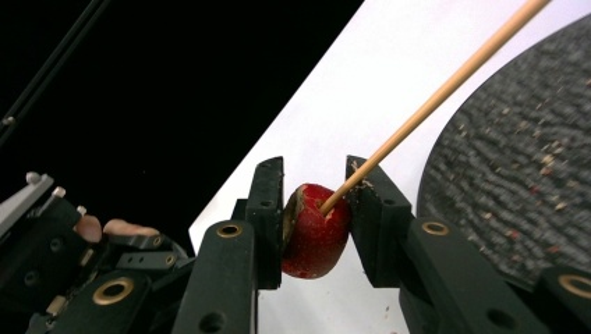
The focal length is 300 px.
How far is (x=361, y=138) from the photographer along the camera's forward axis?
11.48 inches

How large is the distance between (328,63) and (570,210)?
37.2cm

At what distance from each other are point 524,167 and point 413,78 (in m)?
0.15

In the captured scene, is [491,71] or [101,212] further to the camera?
[101,212]

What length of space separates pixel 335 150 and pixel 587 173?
0.20m

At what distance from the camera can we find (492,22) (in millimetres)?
246

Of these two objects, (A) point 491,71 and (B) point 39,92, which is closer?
(A) point 491,71

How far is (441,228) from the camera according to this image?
0.233 ft

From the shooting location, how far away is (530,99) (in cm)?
16.7

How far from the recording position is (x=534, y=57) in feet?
0.56

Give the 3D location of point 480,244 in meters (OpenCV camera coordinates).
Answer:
(0.092, 0.038, 0.148)

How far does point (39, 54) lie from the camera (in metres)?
0.92

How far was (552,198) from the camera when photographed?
140 mm

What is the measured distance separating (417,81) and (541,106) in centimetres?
12.5

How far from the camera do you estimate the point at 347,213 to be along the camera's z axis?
0.09 metres

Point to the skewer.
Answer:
(431, 98)

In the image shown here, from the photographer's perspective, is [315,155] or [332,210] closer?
[332,210]

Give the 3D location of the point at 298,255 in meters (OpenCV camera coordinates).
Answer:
(0.001, 0.026, 0.091)
